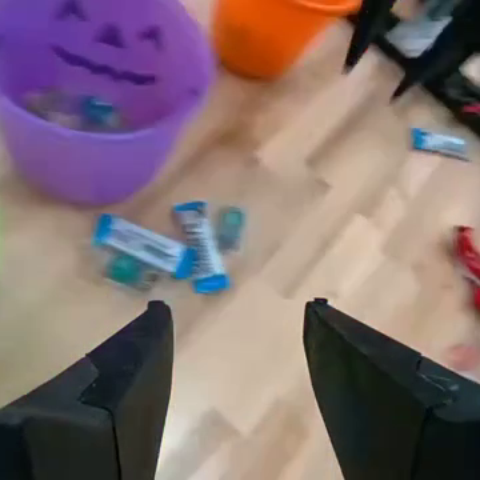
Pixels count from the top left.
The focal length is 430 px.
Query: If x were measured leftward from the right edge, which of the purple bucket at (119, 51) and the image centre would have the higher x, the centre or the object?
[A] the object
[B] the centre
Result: A
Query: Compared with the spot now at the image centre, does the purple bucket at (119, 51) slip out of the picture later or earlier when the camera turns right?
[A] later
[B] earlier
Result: B
